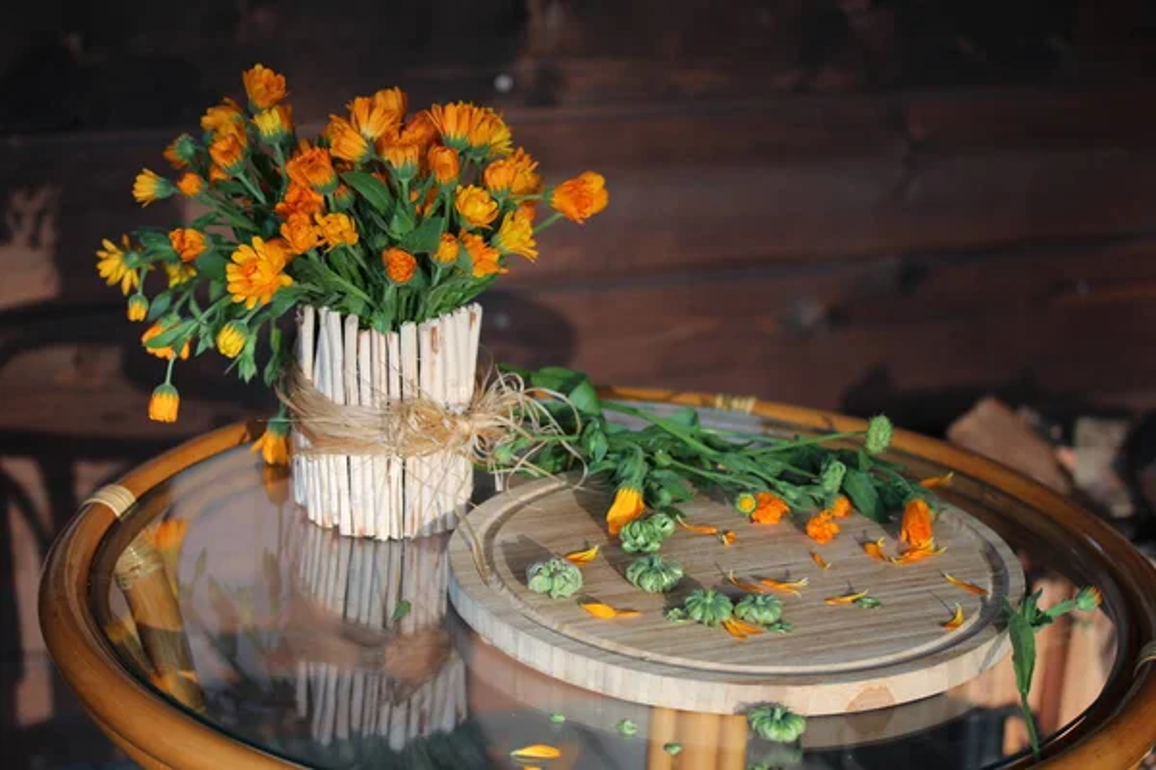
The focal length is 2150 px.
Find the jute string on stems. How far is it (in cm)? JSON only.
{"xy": [428, 426], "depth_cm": 122.3}
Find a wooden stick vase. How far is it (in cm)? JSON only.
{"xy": [378, 385], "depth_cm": 121.9}
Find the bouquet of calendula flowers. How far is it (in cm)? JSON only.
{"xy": [328, 226], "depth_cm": 114.2}
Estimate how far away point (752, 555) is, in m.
1.217
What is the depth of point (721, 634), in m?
1.130
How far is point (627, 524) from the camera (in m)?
1.215
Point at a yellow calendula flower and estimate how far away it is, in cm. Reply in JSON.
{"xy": [257, 272], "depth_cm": 114.5}
